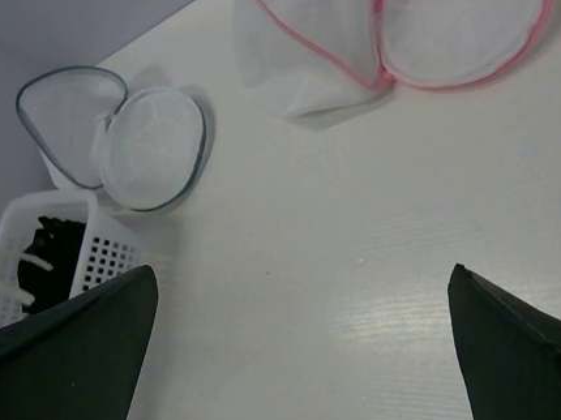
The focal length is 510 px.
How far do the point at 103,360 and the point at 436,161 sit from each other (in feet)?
1.116

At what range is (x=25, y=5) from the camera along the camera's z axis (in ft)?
2.561

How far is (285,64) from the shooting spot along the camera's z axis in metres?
0.476

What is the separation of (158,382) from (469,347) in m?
0.506

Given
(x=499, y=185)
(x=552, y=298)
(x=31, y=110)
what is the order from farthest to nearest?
(x=31, y=110), (x=499, y=185), (x=552, y=298)

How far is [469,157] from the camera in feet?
1.269

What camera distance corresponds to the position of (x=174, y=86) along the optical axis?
0.720 meters

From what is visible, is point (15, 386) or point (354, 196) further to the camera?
point (354, 196)

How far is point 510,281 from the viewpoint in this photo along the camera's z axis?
34.1cm

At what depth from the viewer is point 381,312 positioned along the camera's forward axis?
404mm

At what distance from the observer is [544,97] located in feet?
1.173

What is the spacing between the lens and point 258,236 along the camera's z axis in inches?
20.60

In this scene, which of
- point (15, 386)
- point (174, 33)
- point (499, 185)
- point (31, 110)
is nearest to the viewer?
point (15, 386)

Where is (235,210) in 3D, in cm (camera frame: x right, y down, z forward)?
(-4.8, 0.1, 55.9)

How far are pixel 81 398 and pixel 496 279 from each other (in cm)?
30.8

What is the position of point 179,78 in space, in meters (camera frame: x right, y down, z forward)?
(-0.137, -0.179, 0.714)

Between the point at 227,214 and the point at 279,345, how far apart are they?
0.543 ft

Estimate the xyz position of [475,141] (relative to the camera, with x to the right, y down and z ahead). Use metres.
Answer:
(0.151, -0.053, 0.387)

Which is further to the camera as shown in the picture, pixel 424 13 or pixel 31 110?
pixel 31 110

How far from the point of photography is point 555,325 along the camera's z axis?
0.312ft

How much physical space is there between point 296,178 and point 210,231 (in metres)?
0.130

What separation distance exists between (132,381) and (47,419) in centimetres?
4.0

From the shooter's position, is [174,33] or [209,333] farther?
[174,33]
